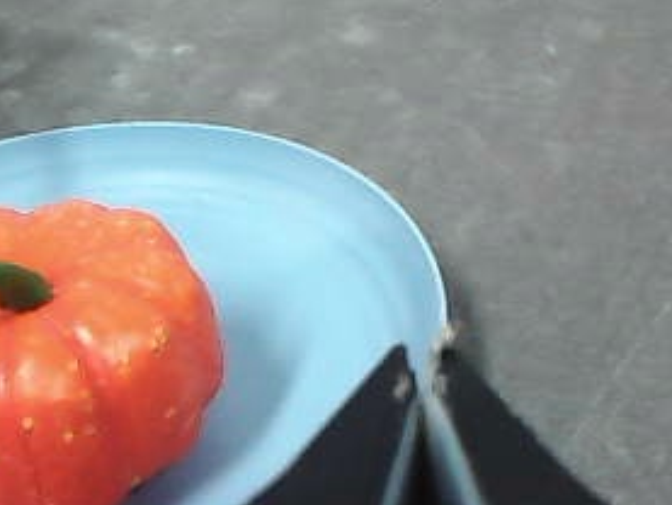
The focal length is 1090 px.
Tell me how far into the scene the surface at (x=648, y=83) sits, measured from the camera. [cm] approximately 42.3 cm
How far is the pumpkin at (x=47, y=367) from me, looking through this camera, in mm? approximately 240 mm
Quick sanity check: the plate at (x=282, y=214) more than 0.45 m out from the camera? no
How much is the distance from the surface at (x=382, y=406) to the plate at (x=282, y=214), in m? approximately 0.245 m
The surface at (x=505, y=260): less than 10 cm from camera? no
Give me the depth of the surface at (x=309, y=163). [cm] approximately 35.2 cm
